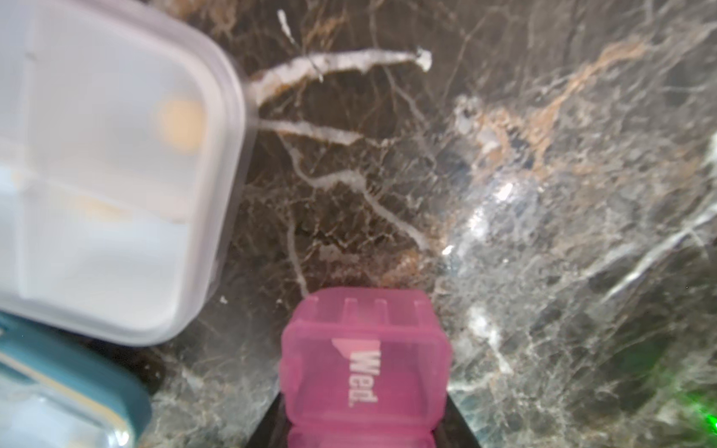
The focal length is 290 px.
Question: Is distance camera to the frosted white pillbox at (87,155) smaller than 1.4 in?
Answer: no

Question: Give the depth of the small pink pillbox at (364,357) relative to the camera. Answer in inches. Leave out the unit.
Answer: 2.6

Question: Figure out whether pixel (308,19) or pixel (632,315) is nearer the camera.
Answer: pixel (308,19)

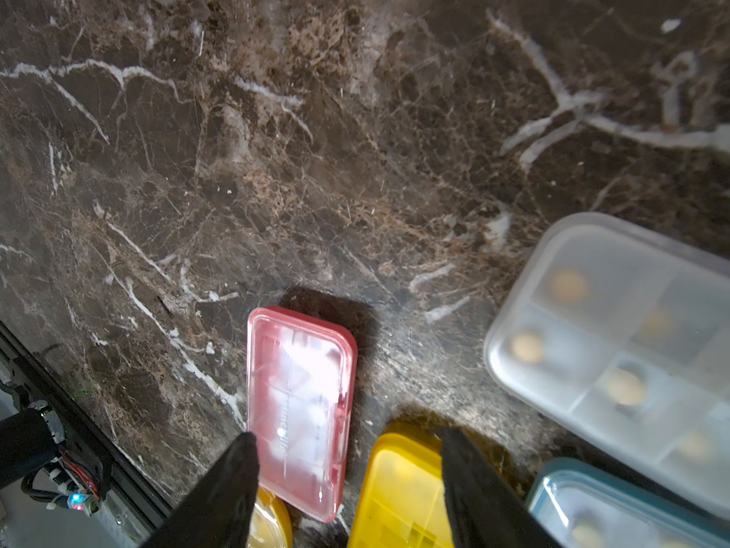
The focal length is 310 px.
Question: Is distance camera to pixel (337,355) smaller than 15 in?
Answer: yes

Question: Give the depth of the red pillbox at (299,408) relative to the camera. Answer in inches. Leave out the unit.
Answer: 6.5

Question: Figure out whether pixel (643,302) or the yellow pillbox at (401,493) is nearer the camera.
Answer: pixel (643,302)

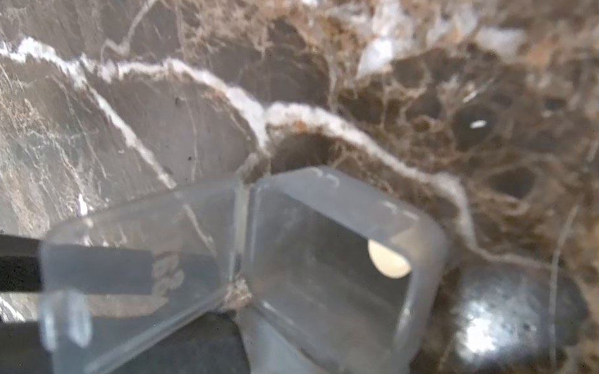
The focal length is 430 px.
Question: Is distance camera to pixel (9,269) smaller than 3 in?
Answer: no

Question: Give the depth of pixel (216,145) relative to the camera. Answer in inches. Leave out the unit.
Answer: 5.0

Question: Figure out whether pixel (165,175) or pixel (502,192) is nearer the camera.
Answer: pixel (502,192)

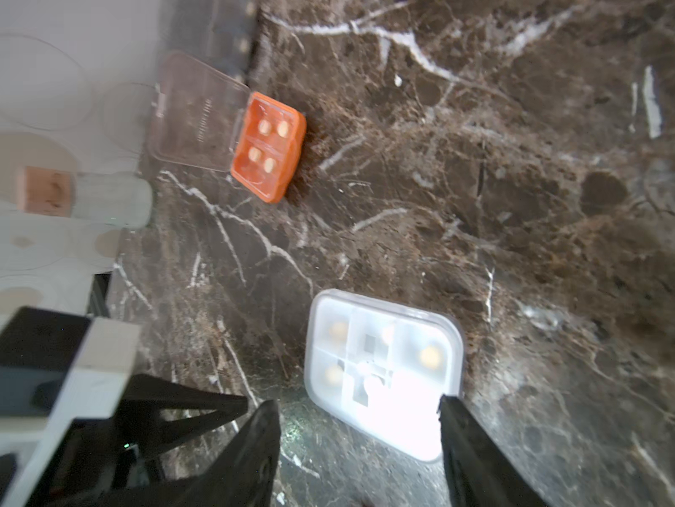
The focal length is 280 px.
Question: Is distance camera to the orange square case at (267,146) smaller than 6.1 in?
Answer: no

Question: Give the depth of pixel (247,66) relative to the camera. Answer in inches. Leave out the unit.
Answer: 10.5

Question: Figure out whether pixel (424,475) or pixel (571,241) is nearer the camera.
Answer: pixel (571,241)

